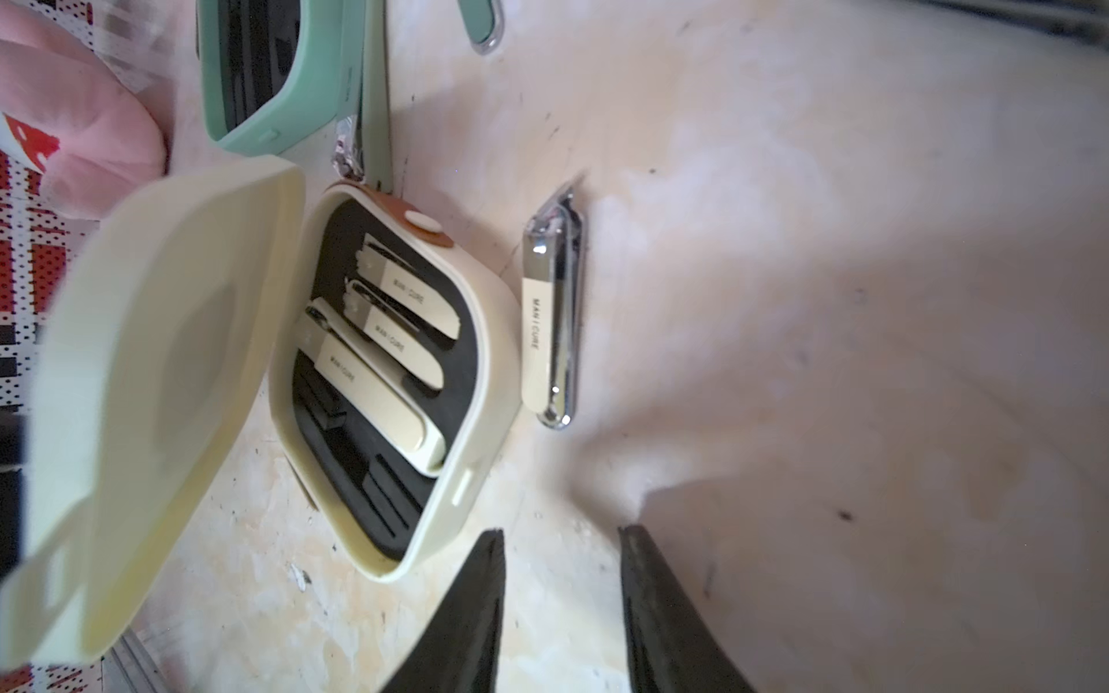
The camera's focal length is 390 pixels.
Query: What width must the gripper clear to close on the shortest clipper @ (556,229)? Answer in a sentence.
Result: A gripper closing on the shortest clipper @ (556,229) needs an opening of about 1.5cm.
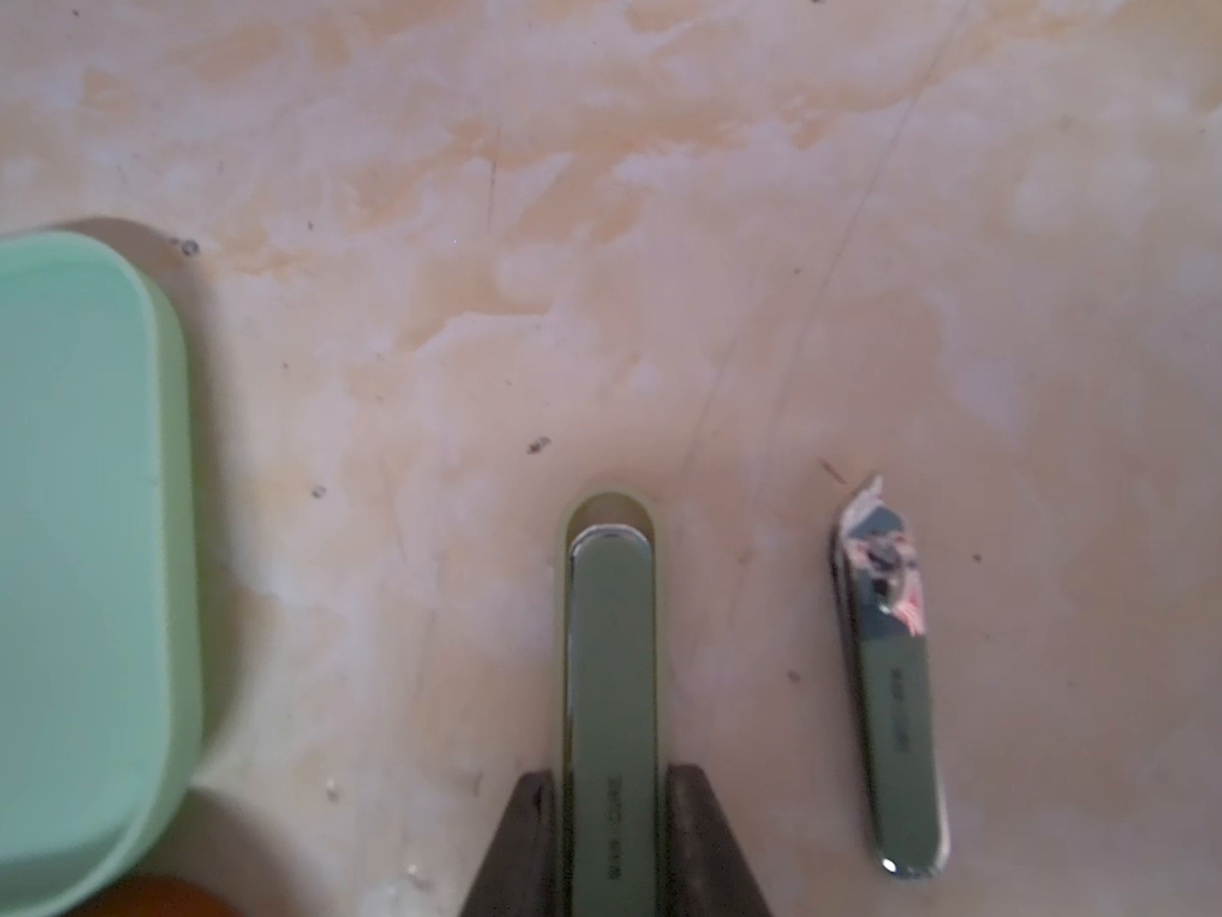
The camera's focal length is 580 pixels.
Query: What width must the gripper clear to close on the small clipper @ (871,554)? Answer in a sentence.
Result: A gripper closing on the small clipper @ (871,554) needs an opening of about 1.2cm.
